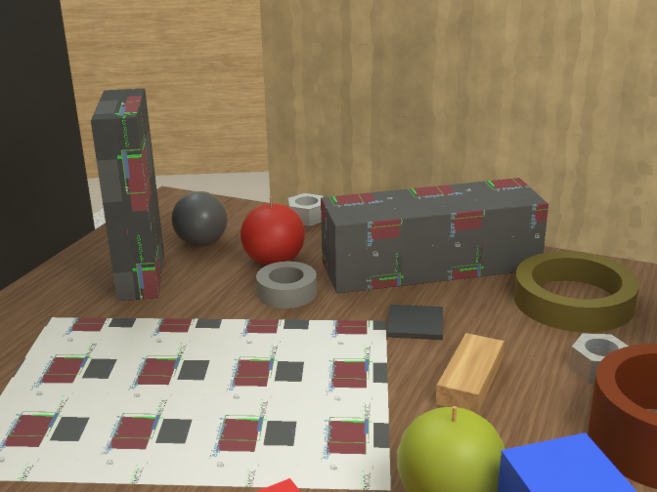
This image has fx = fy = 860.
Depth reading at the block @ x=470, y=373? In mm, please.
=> 642 mm, roughly.
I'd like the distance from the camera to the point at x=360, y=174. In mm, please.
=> Maybe 1263 mm.
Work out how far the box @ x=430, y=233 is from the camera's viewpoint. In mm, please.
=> Looks like 782 mm.
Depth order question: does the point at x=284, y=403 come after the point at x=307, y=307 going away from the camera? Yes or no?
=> no
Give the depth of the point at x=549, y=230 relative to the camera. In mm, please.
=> I'd say 1183 mm.
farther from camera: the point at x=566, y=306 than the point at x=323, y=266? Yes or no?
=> no
